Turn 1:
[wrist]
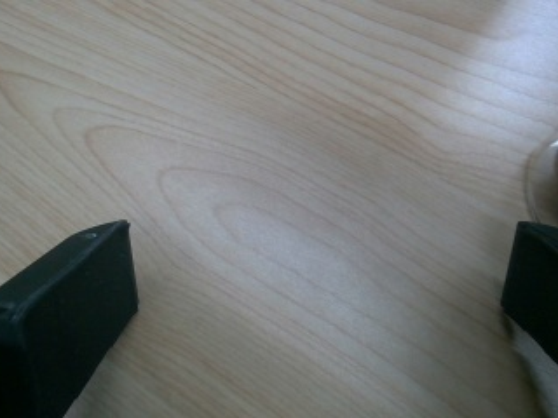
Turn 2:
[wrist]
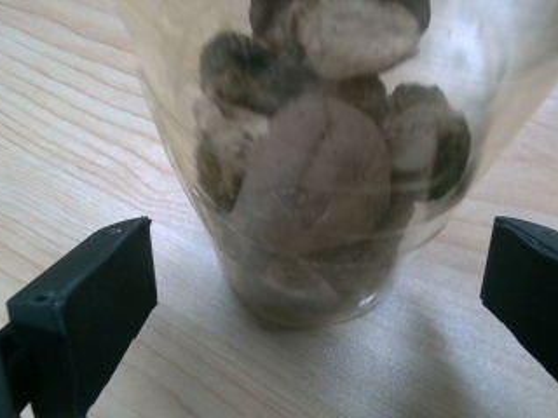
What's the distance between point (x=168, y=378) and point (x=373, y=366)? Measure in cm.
5.9 centimeters
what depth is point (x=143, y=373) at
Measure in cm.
10.8 centimeters
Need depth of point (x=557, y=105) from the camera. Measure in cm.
15.8 centimeters
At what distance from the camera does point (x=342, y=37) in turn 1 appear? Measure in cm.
14.3 centimeters
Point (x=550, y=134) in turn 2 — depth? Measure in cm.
15.0 centimeters
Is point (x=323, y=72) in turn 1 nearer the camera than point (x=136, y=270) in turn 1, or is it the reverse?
Point (x=136, y=270) in turn 1
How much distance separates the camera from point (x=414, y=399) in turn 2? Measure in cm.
10.4 centimeters
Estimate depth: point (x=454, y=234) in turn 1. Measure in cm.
10.5 centimeters
